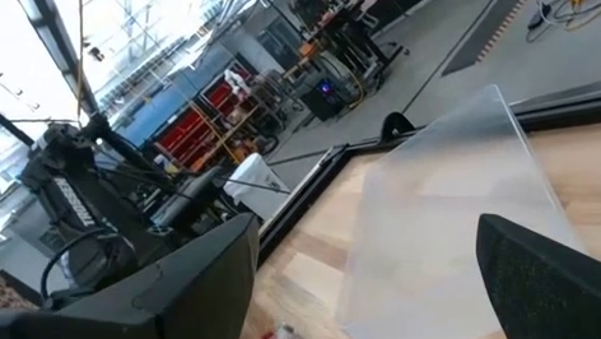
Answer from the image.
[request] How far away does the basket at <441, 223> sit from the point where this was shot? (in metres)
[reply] 0.43 metres
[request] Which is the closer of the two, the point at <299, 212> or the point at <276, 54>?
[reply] The point at <299, 212>
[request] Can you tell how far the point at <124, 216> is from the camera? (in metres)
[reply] 0.67 metres
